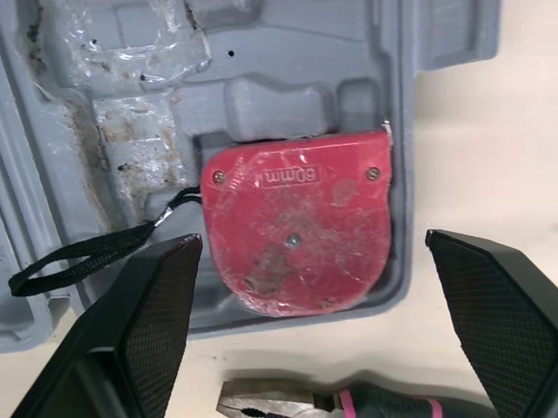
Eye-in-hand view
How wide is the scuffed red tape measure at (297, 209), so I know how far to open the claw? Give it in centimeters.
5.7 cm
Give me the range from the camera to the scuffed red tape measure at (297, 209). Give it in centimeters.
10.6 cm
